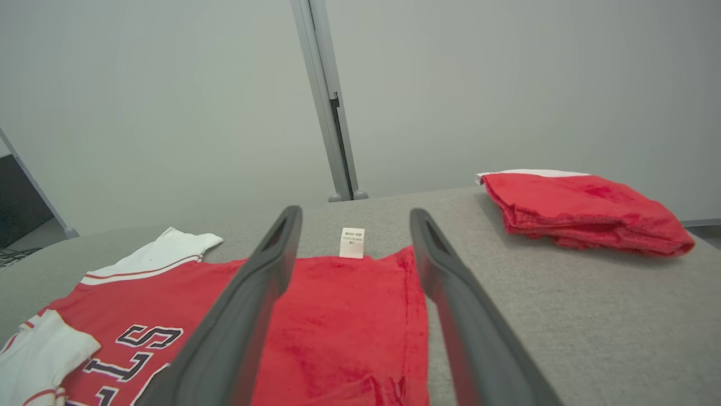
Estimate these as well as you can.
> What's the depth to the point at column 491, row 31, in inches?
I'd say 22.5in.
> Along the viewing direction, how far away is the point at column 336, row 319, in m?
0.234m or so.
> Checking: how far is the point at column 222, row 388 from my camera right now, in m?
Somewhere near 0.051m.
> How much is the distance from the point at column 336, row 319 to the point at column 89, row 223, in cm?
It's about 113.7cm.
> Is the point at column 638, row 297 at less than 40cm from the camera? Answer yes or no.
yes
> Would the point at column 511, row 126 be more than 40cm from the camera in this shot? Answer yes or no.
yes
